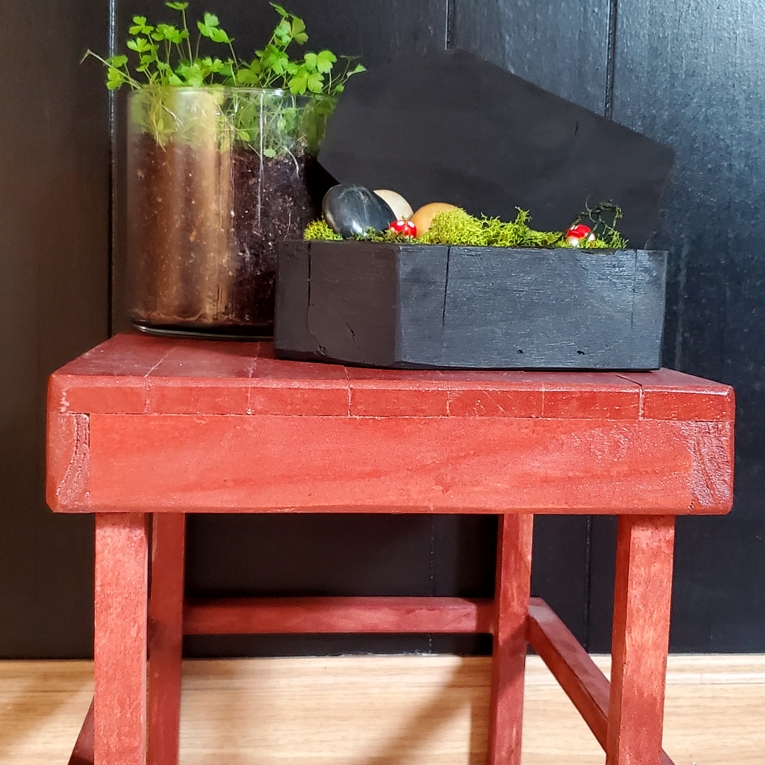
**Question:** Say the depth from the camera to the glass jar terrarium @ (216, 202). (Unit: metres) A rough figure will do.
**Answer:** 0.68 m.

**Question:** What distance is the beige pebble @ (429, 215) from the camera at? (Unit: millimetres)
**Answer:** 675 mm.

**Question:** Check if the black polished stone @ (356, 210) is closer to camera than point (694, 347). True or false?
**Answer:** True.

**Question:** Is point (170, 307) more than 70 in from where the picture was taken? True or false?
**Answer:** False.

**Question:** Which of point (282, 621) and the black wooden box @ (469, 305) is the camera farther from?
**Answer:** Point (282, 621).

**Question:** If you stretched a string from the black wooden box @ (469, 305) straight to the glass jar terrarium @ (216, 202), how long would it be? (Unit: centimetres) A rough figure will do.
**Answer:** 17 cm.

